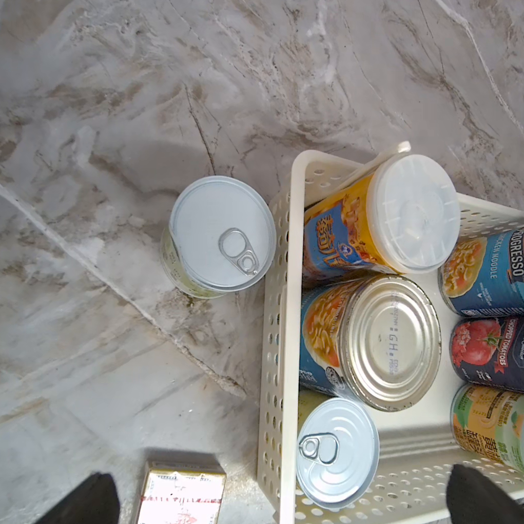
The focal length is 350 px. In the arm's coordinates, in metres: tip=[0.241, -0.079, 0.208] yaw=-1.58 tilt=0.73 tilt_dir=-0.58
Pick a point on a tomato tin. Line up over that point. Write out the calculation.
Tomato tin: pixel (520, 353)
Where the gripper would land: (173, 392)
Offset right in the image ~ 0.304 m
Offset up in the image ~ 0.025 m
Image right, in the arm's axes = (cos(yaw), sin(yaw)) = (cos(-1.58), sin(-1.58)) = (-0.009, -1.000)
Image up, in the arm's axes = (-sin(yaw), cos(yaw)) = (1.000, -0.009)
Move = offset right * image right + offset up * image up = 0.304 * (-0.009, -1.000) + 0.025 * (1.000, -0.009) = (0.022, -0.304) m
New position = tip + move = (0.241, -0.079) + (0.022, -0.304) = (0.263, -0.383) m
Length of the move = sqrt(0.022**2 + (-0.304)**2) = 0.305 m
Already lined up (within 0.02 m)? 0.305 >= 0.02, so no
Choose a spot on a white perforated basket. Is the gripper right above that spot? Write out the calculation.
White perforated basket: pixel (403, 501)
Where the gripper would land: (173, 392)
Offset right in the image ~ 0.175 m
Offset up in the image ~ -0.085 m
Image right, in the arm's axes = (cos(yaw), sin(yaw)) = (cos(-1.58), sin(-1.58)) = (-0.009, -1.000)
Image up, in the arm's axes = (-sin(yaw), cos(yaw)) = (1.000, -0.009)
Move = offset right * image right + offset up * image up = 0.175 * (-0.009, -1.000) + (-0.085) * (1.000, -0.009) = (-0.087, -0.174) m
New position = tip + move = (0.241, -0.079) + (-0.087, -0.174) = (0.154, -0.253) m
Length of the move = sqrt((-0.087)**2 + (-0.174)**2) = 0.195 m
Lined up (within 0.02 m)? 0.195 >= 0.02, so no
